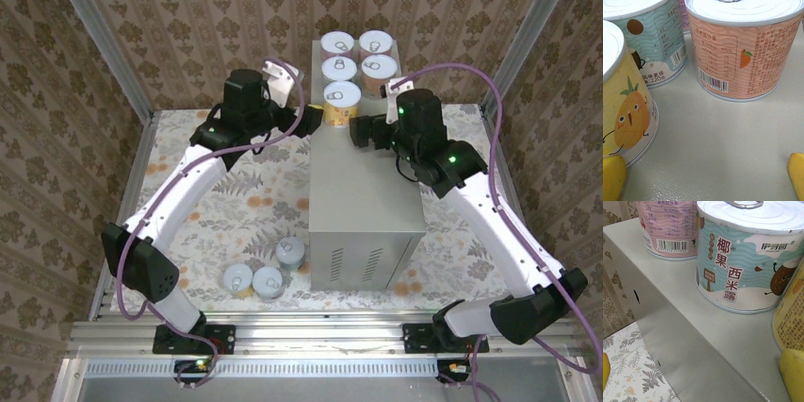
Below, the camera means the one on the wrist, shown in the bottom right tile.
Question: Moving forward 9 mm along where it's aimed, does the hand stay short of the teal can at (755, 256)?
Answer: yes

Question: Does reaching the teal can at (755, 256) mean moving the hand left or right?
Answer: That's right.

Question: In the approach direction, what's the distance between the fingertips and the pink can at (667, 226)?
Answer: Approximately 0.088 m.

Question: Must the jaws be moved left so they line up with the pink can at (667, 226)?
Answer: yes

